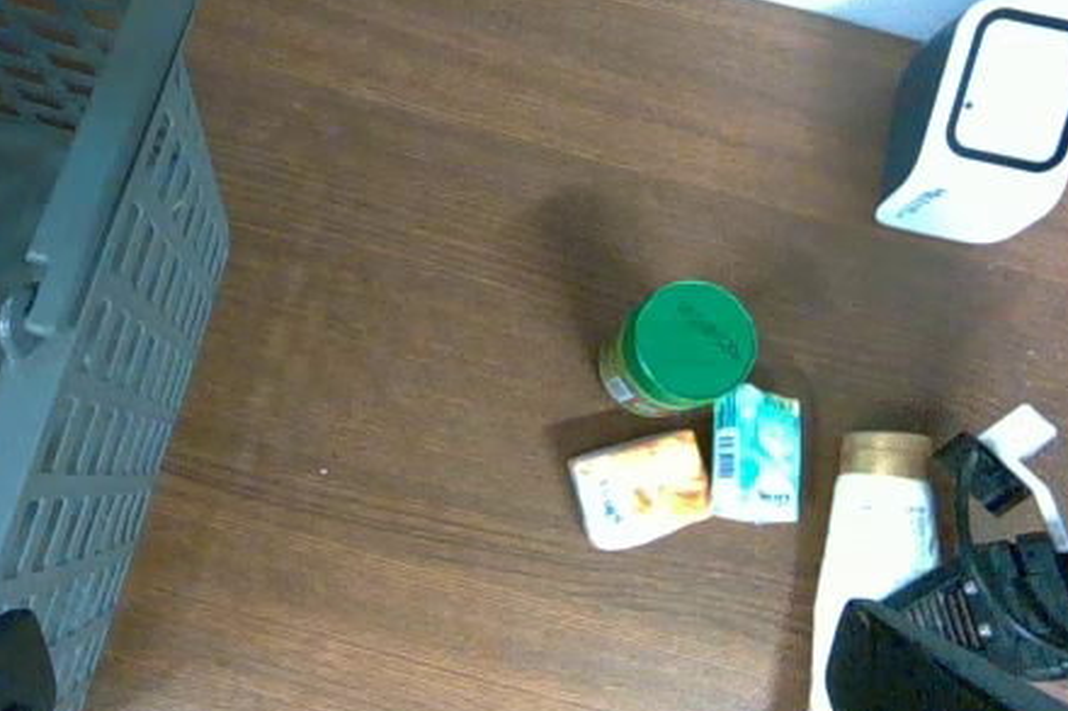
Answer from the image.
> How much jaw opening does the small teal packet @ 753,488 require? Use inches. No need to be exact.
2 in.
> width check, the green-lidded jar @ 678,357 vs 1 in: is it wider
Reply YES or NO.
YES.
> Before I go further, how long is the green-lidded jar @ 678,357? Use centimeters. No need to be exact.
9 cm.
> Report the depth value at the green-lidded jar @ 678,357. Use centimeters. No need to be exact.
42 cm.
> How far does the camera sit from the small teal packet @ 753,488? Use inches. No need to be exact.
18 in.
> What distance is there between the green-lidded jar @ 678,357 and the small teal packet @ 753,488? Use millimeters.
98 mm.
